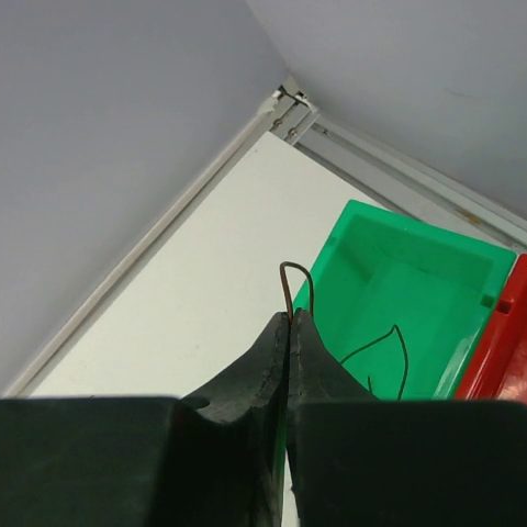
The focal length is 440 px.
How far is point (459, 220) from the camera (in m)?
0.384
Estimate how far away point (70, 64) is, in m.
0.375
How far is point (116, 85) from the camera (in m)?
0.409
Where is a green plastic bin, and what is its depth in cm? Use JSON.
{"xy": [388, 269], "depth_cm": 36.1}
